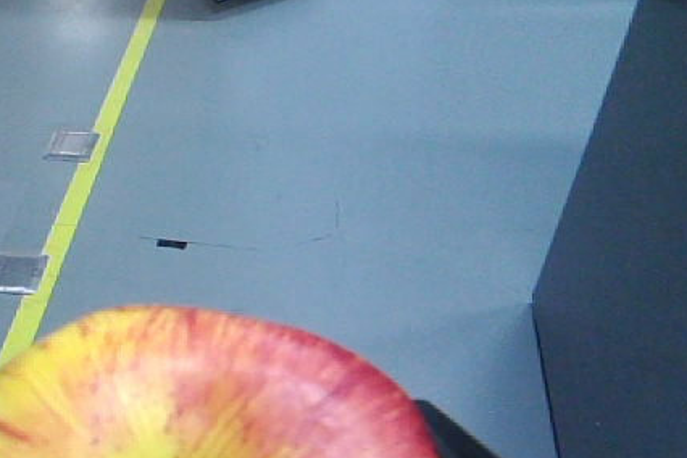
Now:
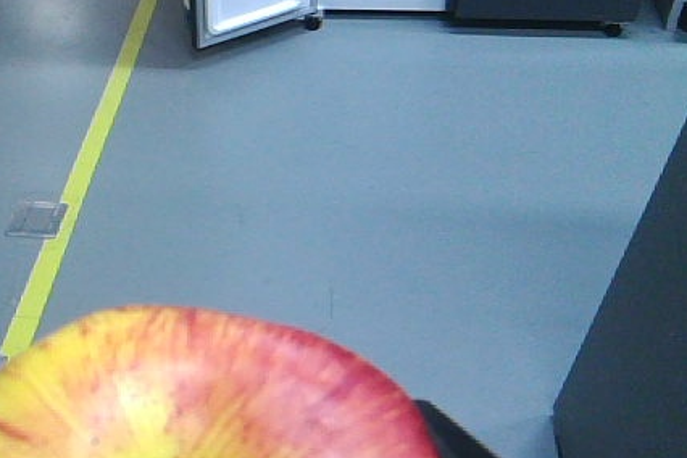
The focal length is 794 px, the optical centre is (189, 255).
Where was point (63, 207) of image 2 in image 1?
[95, 136]
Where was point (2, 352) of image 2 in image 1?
[44, 252]
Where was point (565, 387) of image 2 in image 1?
[542, 273]
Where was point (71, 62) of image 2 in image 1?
[99, 14]
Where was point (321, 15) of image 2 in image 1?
out of view
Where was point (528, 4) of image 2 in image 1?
out of view
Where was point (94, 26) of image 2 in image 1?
out of view
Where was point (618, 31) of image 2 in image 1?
out of view
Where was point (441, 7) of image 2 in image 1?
out of view
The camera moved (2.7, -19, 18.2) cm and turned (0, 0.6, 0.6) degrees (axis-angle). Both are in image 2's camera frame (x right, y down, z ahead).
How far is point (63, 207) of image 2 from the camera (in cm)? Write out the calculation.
Match in image 1: (95, 136)
Lens distortion: small
Corrected for the turn = (95, 136) rotated by (0, -0.6, -0.6) degrees = (85, 137)
Parallax in y = 137 - 207 = -70 px
Pixels from centre = 137 - 255 = -118 px
Depth = (focal length · move down - pixels from centre · move ahead) / parallax = (794 · (-19) - (-118) · 18.2) / (-70) = (-15086 - (-2147.6)) / (-70) = -12938.4 / (-70) = 184.8 cm
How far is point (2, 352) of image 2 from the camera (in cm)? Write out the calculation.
Match in image 1: (44, 252)
Lens distortion: small
Corrected for the turn = (44, 252) rotated by (0, -0.6, -0.6) degrees = (35, 254)
Parallax in y = 254 - 352 = -98 px
Pixels from centre = 254 - 255 = -1 px
Depth = (focal length · move down - pixels from centre · move ahead) / parallax = (794 · (-19) - (-1) · 18.2) / (-98) = (-15086 - (-18.2)) / (-98) = -15067.8 / (-98) = 153.8 cm
